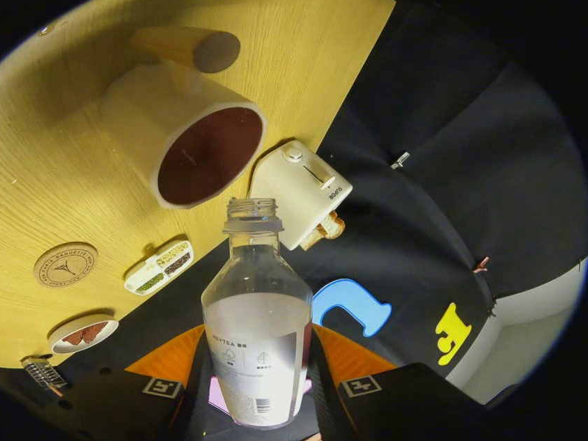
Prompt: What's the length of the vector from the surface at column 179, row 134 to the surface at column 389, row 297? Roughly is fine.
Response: The segment joining the surface at column 179, row 134 and the surface at column 389, row 297 has a length of 89 cm.

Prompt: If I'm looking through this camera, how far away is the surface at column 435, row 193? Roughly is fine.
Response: As far as I can tell, the surface at column 435, row 193 is 93 cm from the camera.

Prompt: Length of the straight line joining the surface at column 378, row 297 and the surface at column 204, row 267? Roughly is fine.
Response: The direct distance between the surface at column 378, row 297 and the surface at column 204, row 267 works out to 62 cm.

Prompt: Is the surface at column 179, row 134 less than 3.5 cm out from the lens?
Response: No.

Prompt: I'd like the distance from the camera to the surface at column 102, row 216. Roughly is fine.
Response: The surface at column 102, row 216 sits 18 cm from the camera.

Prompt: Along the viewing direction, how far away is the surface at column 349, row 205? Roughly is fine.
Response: Seen from the camera, the surface at column 349, row 205 lies at a depth of 90 cm.

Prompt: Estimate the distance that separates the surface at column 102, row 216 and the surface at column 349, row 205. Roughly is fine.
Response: The straight-line distance between the surface at column 102, row 216 and the surface at column 349, row 205 is 84 cm.

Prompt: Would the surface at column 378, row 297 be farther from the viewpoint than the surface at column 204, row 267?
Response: Yes.

